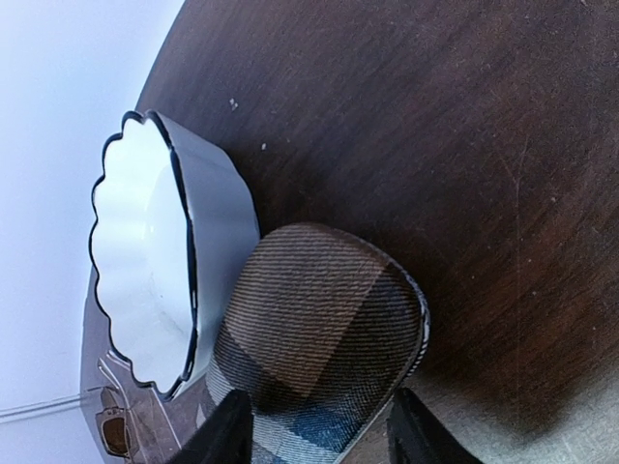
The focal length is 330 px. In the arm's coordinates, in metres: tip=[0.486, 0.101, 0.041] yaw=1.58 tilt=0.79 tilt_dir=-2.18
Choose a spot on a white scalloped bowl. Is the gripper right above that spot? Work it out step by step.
White scalloped bowl: pixel (175, 234)
Going straight down, the gripper lands at: (319, 405)
Gap right in the picture ≈ -0.117 m
Gap up in the picture ≈ 0.054 m
Picture right, in the arm's axes = (cos(yaw), sin(yaw)) = (cos(1.58), sin(1.58)) = (-0.009, 1.000)
Picture up, in the arm's axes = (-sin(yaw), cos(yaw)) = (-1.000, -0.009)
Move = gap right * picture right + gap up * picture up = -0.117 * (-0.009, 1.000) + 0.054 * (-1.000, -0.009) = (-0.053, -0.117) m
Goal = tip + move = (0.486, 0.101) + (-0.053, -0.117) = (0.433, -0.016) m
Distance to move = sqrt((-0.053)^2 + (-0.117)^2) = 0.128 m
Lined up (within 0.02 m)? 0.128 >= 0.02, so no
